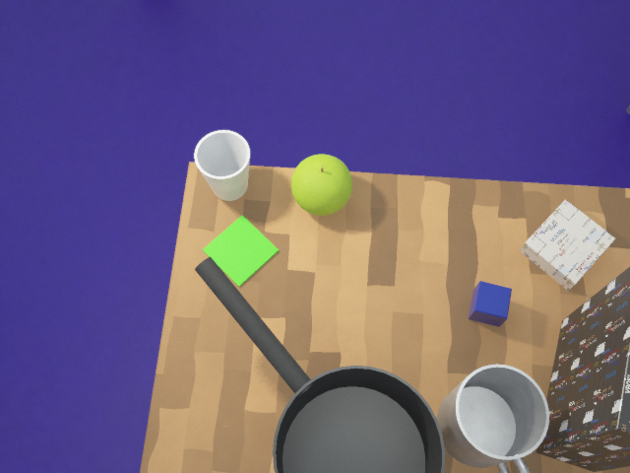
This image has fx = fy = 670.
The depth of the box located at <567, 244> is 82.2 centimetres.
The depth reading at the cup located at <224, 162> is 87.3 centimetres.
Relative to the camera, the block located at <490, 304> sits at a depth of 78.2 centimetres.
